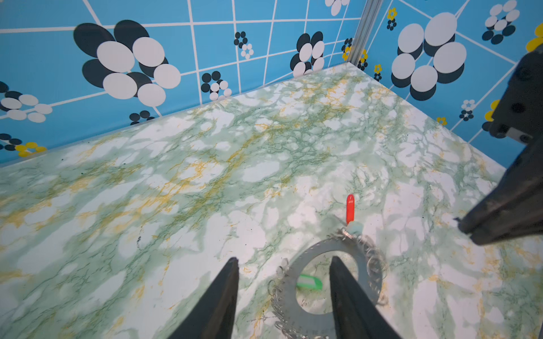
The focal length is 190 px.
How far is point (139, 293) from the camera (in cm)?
26.1
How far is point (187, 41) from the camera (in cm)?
41.9
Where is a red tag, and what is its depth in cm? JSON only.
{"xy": [351, 197], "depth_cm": 37.0}
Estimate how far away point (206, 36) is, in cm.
43.2
